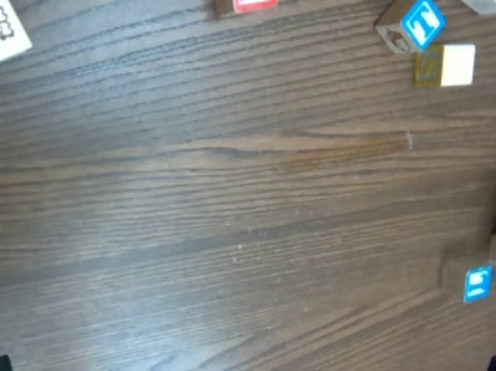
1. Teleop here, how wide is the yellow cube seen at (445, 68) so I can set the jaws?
~3.0 centimetres.
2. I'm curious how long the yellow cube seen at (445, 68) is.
~4.2 centimetres.
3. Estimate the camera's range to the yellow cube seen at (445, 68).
~35.8 centimetres.
